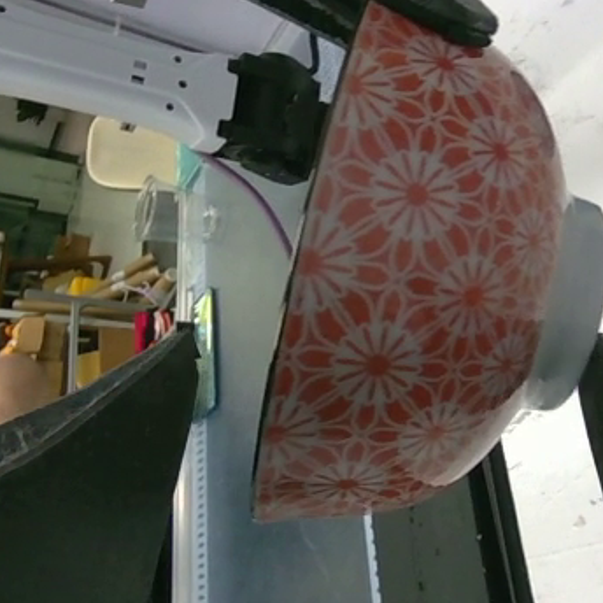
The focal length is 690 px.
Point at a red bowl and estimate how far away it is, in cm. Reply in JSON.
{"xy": [416, 239], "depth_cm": 10.3}
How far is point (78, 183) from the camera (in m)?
5.740
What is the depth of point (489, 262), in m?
0.108
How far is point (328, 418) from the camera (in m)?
0.103
